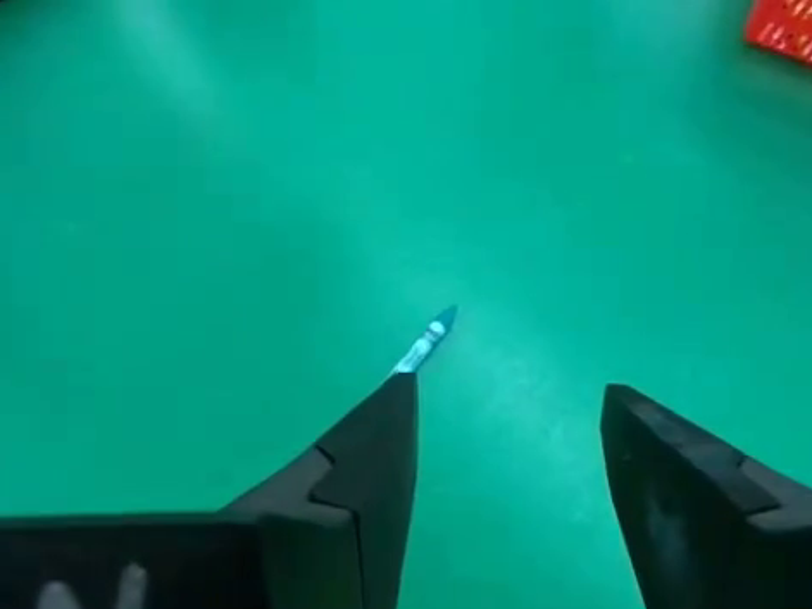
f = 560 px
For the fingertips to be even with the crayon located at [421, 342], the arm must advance 16.2 cm.
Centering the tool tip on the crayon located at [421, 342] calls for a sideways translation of 2.9 cm to the left.
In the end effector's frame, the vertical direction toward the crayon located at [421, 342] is down.
